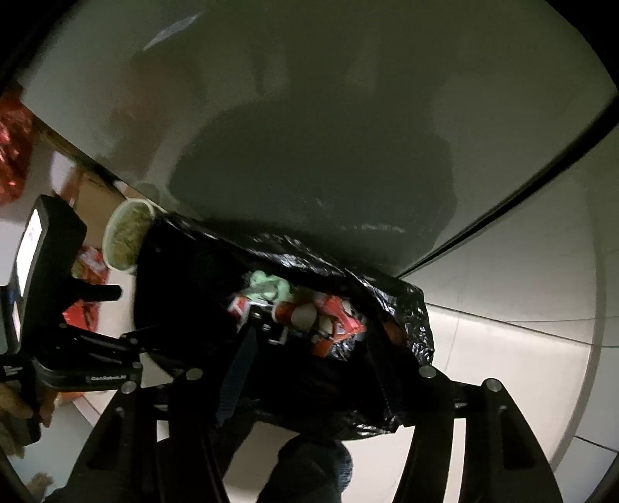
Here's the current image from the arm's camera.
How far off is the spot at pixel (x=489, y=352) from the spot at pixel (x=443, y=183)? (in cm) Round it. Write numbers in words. Sixty-seven centimetres.
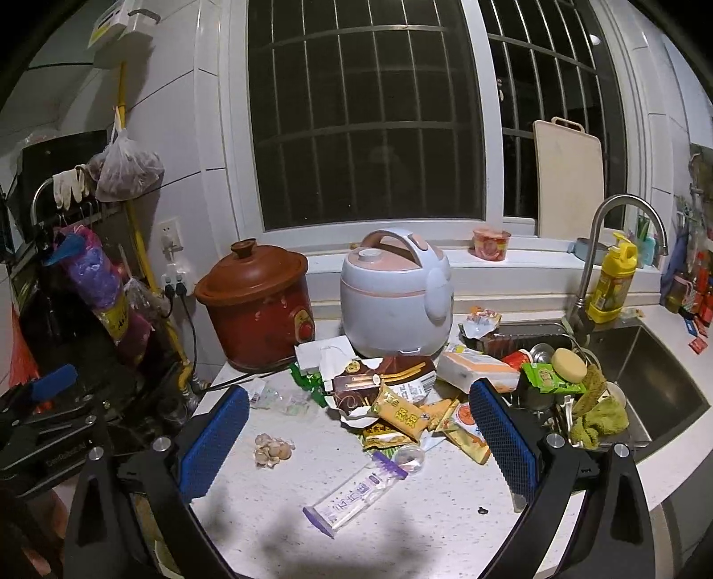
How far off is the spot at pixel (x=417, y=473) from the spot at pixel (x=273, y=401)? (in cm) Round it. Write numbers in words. Twenty-seven centimetres.
